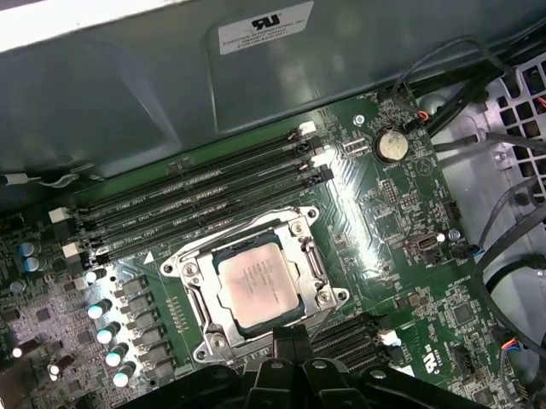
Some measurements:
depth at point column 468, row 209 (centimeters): 24.5
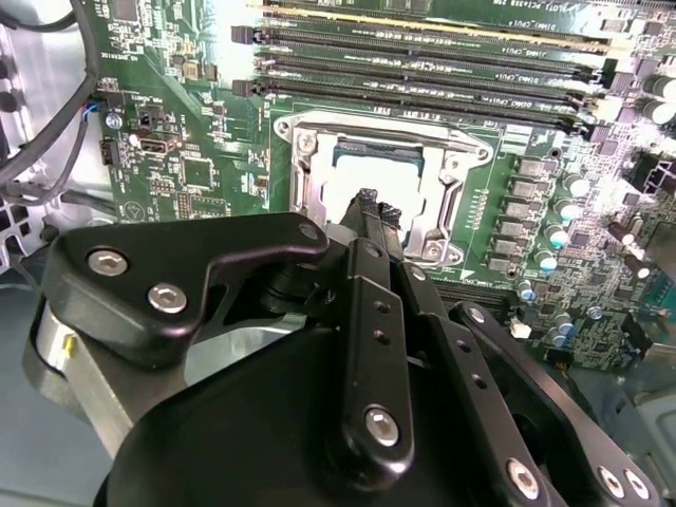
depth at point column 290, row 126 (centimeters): 19.8
